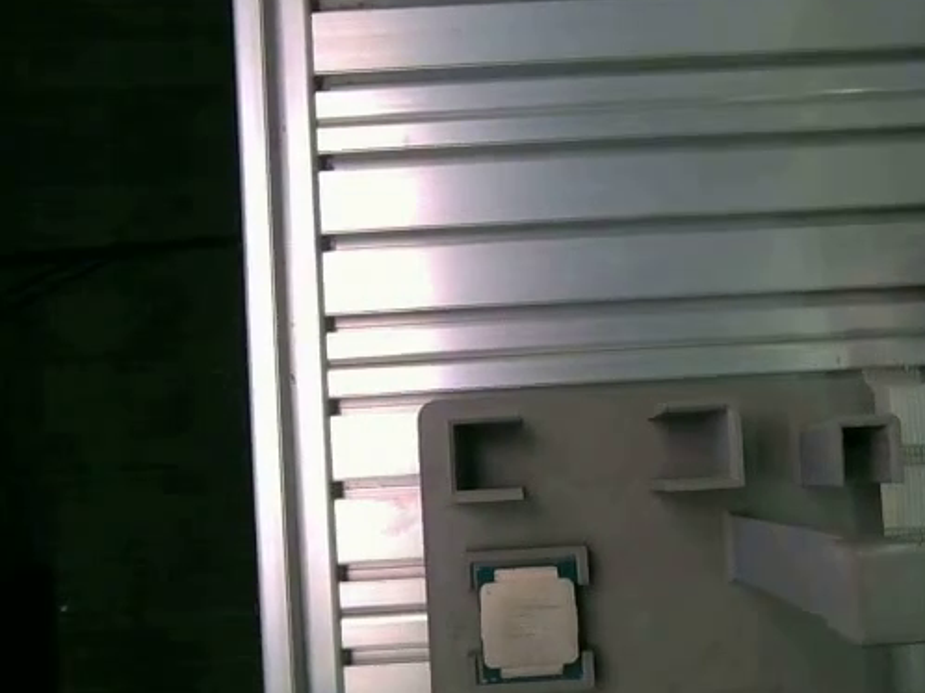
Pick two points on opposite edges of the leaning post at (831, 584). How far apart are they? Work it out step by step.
True size ≈ 2.7 cm
Edge pixels: (826, 625), (839, 537)
Apparent size = √((839 − 826)² + (625 − 537)²) = 89 px
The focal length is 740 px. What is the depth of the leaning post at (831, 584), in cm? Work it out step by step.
Depth = focal length × true size / apparent size = 740 × 2.7 / 89 = 22.4 cm
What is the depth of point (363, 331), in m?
0.36
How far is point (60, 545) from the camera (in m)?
1.17
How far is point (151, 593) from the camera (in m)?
1.17
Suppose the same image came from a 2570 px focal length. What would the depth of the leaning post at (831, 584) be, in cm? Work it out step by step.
Depth = focal length × true size / apparent size = 2570 × 2.7 / 89 = 78.0 cm
